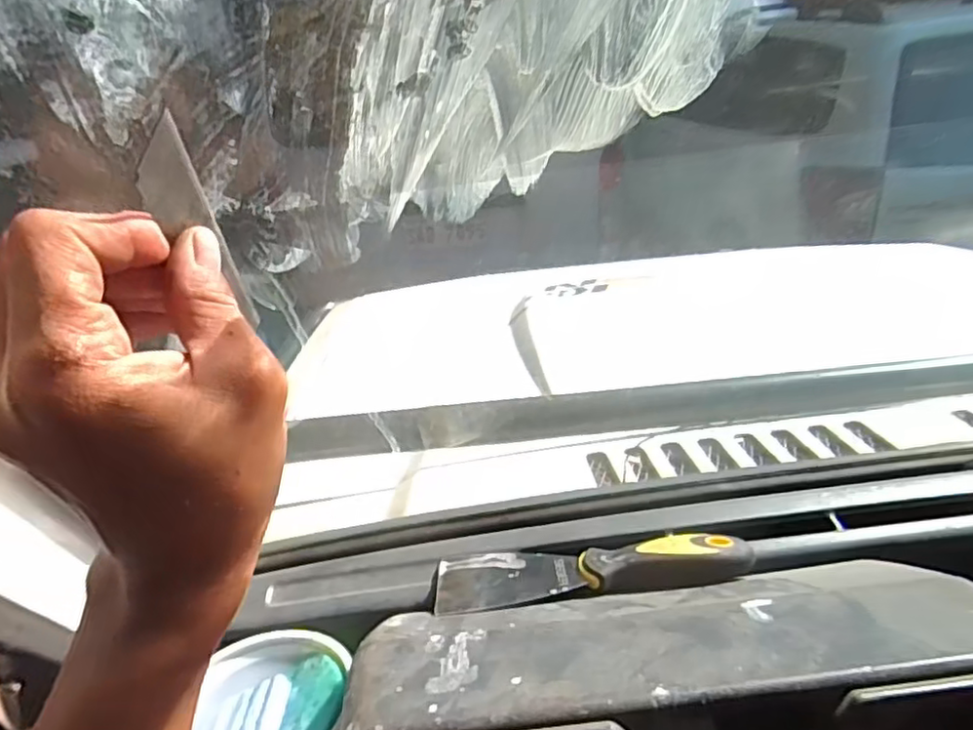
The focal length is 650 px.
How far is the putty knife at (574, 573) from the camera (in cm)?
42.7
